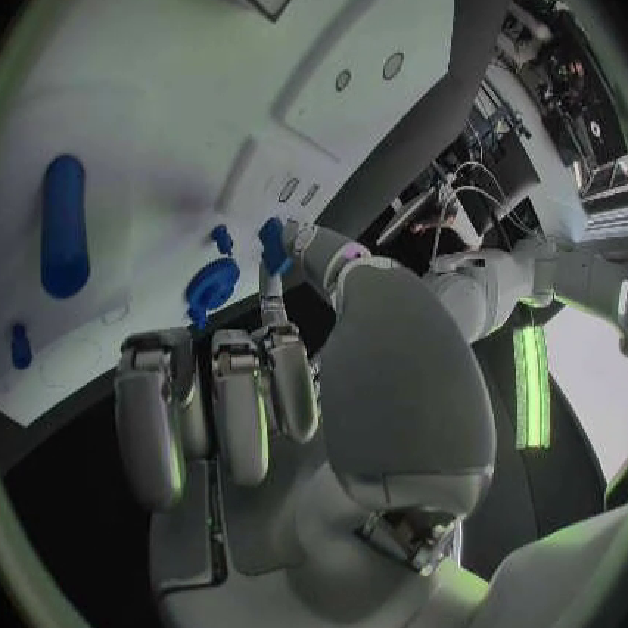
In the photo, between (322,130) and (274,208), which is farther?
(274,208)

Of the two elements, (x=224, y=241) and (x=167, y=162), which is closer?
(x=167, y=162)

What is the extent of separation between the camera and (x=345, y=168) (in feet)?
0.66

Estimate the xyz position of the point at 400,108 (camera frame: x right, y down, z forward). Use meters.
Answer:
(0.089, -0.172, 0.152)

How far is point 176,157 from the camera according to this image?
7.4 cm

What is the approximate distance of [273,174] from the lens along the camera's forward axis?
132 millimetres

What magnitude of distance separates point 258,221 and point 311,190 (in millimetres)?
60

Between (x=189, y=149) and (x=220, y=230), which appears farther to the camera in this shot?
(x=220, y=230)

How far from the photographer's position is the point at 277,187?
14.7 centimetres

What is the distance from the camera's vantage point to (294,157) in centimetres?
13.3

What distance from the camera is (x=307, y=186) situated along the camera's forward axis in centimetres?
17.6

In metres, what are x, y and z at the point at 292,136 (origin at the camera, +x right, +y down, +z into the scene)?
(-0.015, -0.098, 0.116)

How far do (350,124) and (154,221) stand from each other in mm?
157

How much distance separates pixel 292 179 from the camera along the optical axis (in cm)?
15.2

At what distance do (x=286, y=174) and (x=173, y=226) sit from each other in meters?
0.09

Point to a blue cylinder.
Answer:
(62, 223)

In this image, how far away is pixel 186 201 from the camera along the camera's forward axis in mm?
100
